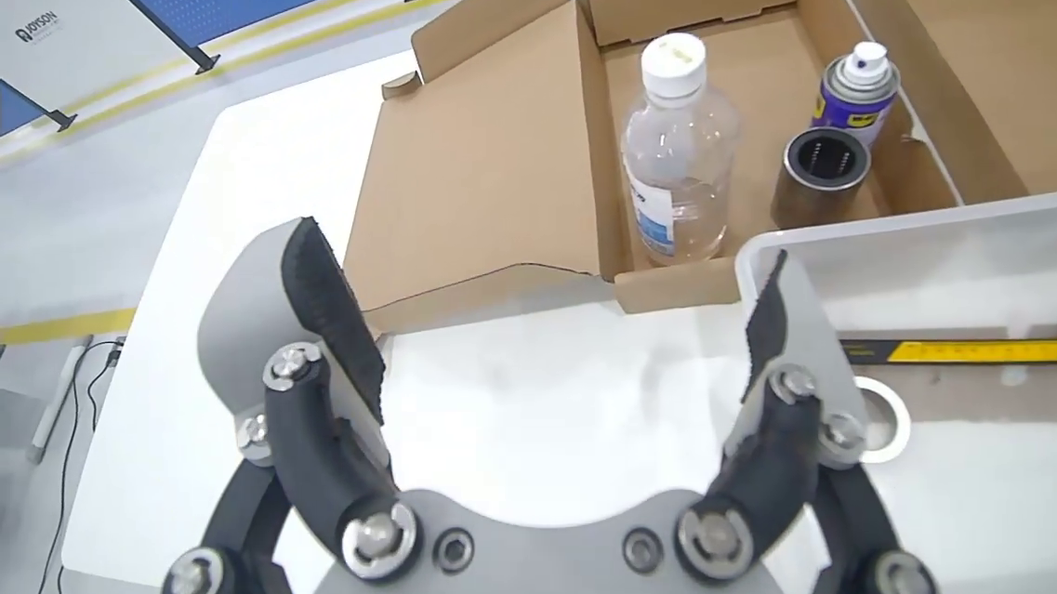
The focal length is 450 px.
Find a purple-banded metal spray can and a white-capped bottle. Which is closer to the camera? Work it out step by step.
Purple-banded metal spray can: at (857, 91), depth: about 27.0 cm
White-capped bottle: at (680, 136), depth: about 23.0 cm
Depths: 23.0 < 27.0
Closer to the camera: white-capped bottle
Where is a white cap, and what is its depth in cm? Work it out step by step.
Pixel: (675, 58)
Edge pixels: (672, 34), (675, 102)
Apparent size = sqrt((675 - 672)^2 + (102 - 34)^2) = 68 px
Real size: about 3.3 cm
Distance from the camera = focal length * real size / apparent size = 450 * 3.3 / 68 = 21.8 cm
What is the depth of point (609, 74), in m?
0.467
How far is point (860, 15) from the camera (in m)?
0.415
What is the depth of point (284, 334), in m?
0.090
